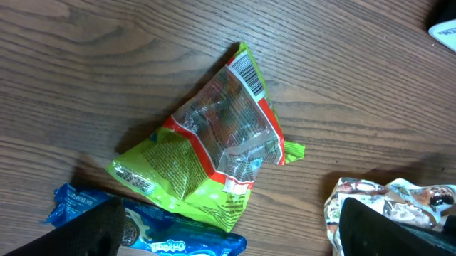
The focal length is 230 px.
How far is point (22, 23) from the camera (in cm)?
17.7
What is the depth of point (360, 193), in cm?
27.1
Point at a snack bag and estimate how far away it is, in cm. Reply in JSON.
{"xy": [190, 168], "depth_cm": 20.3}
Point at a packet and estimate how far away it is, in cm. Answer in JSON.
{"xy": [164, 233], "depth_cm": 22.4}
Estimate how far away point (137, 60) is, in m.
0.20
